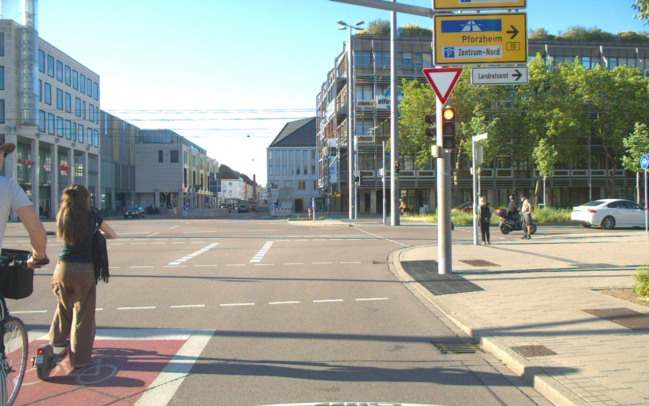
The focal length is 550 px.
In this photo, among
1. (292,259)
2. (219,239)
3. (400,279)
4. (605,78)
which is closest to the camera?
(400,279)

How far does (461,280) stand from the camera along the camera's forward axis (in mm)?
10167

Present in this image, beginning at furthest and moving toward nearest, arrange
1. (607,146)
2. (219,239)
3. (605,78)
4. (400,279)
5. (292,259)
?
(607,146), (605,78), (219,239), (292,259), (400,279)

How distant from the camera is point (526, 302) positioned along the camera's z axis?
7.87 metres

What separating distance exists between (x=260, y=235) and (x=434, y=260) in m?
10.9

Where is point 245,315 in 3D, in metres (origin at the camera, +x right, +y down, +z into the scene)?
(-1.14, 1.50, 7.41)

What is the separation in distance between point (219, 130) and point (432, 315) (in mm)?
27853

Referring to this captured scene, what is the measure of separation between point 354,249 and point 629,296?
9228 millimetres

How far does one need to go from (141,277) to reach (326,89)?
224ft

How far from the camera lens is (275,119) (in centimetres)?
3714

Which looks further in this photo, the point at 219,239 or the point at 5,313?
the point at 219,239

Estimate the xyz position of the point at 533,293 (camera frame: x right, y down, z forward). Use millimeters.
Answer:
(3180, 1388, 8512)

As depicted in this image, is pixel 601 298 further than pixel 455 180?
No

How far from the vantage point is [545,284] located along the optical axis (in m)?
9.29

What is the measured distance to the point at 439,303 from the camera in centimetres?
818

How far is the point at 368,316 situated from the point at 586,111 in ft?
232

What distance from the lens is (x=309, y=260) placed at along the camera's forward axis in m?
13.6

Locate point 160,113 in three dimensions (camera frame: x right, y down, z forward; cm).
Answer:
(-1035, -503, 3335)

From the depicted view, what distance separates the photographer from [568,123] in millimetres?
54123

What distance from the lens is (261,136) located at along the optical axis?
37114mm

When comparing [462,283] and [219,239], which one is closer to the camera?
[462,283]

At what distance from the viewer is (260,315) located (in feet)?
24.1

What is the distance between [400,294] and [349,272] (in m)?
2.65
